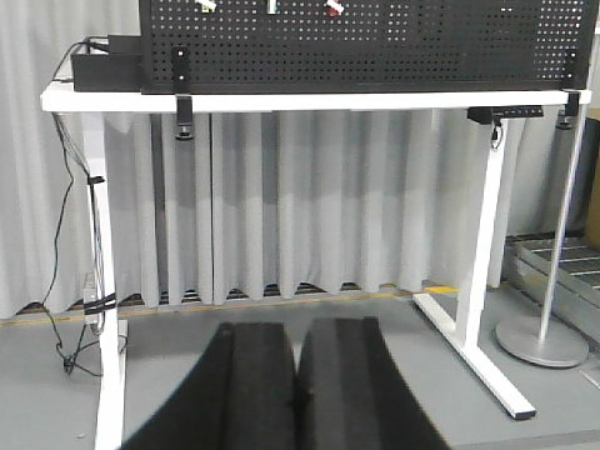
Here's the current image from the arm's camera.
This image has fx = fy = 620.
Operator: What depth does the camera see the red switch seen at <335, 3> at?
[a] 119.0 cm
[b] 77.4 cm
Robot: a
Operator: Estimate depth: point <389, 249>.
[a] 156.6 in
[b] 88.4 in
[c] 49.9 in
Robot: b
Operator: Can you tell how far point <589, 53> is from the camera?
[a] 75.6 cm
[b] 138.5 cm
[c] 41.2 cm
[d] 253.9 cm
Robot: b
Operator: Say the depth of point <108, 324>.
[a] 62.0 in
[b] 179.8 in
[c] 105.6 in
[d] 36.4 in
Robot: a
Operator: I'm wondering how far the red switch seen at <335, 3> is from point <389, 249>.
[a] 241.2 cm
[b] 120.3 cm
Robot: b
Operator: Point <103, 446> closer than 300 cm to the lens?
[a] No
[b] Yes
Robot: b
